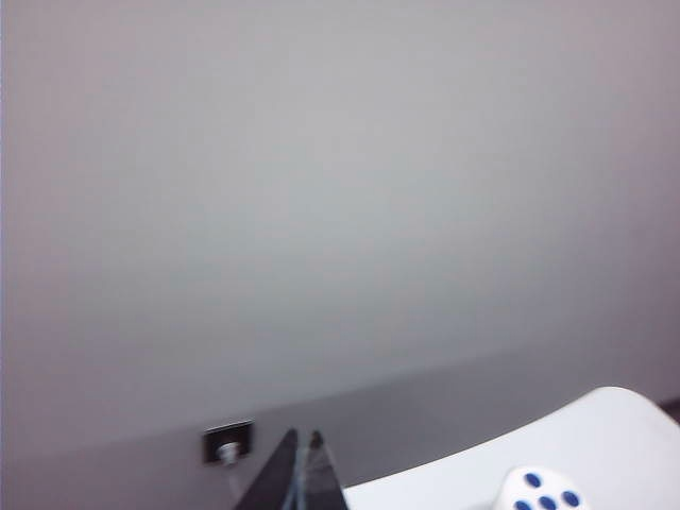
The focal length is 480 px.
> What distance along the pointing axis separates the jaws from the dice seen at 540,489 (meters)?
0.219 meters
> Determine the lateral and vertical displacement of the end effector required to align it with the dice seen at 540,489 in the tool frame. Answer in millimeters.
Right: 180 millimeters; down: 318 millimeters
